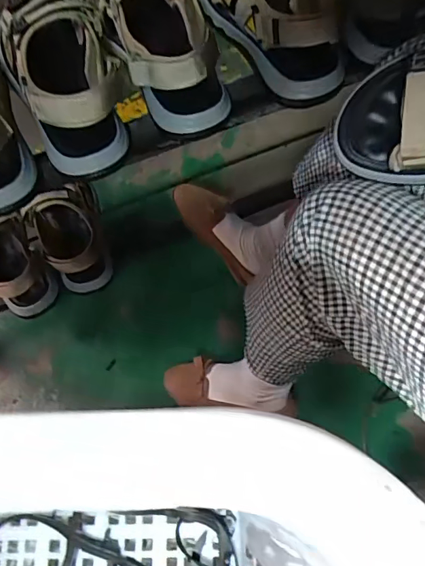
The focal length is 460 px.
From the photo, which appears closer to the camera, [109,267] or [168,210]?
[109,267]

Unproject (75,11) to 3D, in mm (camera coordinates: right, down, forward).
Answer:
(-138, -272, 474)

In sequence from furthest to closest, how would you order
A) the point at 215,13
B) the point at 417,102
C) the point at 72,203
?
the point at 72,203, the point at 215,13, the point at 417,102

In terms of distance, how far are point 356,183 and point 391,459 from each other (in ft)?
1.862

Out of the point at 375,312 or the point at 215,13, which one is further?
the point at 215,13

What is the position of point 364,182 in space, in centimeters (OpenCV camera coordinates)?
(13.3, -8.7, 41.4)

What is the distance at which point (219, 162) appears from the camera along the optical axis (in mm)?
1026

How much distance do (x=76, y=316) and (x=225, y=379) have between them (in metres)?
0.330

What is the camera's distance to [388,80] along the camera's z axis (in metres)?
0.408

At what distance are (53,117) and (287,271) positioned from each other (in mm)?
281

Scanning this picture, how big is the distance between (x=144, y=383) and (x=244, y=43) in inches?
22.83

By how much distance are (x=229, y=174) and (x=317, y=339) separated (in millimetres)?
533

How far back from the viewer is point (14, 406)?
83.9 cm

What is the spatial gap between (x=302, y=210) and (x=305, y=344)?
0.145 m

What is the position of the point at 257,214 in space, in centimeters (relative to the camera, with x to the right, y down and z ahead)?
(8.4, -12.8, 87.0)

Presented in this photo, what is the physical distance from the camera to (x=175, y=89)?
19.61 inches

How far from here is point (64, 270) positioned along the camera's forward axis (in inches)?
28.61

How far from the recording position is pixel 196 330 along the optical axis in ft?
2.928

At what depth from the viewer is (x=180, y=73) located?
0.483m

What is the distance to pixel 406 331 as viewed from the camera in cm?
36.1

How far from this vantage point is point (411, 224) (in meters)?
0.376

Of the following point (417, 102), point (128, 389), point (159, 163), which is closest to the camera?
point (417, 102)

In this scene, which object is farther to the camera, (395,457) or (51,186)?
(395,457)
